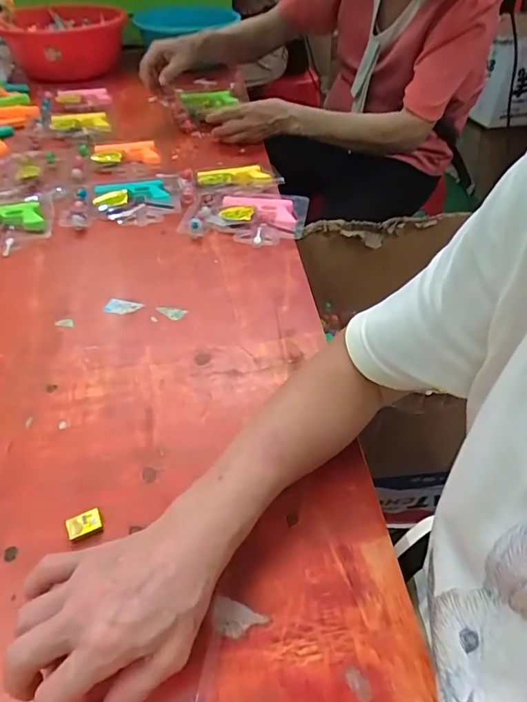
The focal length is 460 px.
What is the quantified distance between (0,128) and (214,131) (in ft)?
1.362

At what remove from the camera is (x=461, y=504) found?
10.74 inches

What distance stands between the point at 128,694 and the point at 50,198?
2.178ft

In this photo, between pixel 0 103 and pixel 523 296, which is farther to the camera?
pixel 0 103

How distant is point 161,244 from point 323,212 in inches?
24.56

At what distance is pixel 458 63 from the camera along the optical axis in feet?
2.780

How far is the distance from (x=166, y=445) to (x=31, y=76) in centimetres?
118.2

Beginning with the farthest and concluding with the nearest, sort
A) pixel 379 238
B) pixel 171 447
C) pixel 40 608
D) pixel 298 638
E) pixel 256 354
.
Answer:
pixel 379 238 > pixel 256 354 > pixel 171 447 > pixel 298 638 > pixel 40 608

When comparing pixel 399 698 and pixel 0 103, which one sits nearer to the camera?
pixel 399 698

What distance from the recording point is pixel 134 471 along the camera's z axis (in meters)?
0.405

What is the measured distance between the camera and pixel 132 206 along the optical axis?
0.690 m

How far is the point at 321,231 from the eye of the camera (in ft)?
2.882

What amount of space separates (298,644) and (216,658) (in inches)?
2.21

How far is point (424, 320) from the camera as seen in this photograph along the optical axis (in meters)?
0.317

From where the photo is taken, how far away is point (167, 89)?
0.896 metres

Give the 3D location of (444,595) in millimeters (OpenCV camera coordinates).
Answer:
(109, 148, 278)

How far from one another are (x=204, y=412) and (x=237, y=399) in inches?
1.40

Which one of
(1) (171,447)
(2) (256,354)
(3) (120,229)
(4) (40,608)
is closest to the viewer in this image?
(4) (40,608)

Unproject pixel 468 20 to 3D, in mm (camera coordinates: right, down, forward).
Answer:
(362, -584, 812)

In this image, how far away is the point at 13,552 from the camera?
35.5 cm

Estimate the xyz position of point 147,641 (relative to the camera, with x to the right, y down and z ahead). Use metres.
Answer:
(-0.067, 0.166, 0.263)

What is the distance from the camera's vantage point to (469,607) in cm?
26.5
